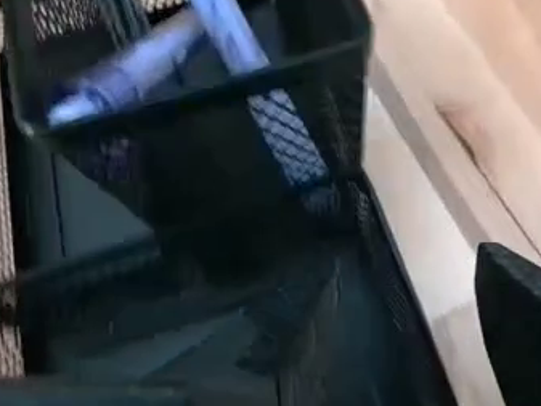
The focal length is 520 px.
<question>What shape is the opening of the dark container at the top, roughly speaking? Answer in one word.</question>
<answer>Rectangular</answer>
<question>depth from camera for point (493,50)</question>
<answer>7.2 inches</answer>
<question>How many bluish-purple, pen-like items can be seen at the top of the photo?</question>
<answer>There are two of them.</answer>
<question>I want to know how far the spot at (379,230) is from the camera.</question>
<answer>6.5 inches</answer>
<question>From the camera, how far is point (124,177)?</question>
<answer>4.6 inches</answer>
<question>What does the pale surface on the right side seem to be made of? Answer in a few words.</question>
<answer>Light-coloured wood</answer>
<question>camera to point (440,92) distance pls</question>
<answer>7.1 inches</answer>
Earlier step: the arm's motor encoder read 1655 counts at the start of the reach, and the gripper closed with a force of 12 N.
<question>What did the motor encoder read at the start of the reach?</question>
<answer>The motor encoder read 1655 counts.</answer>
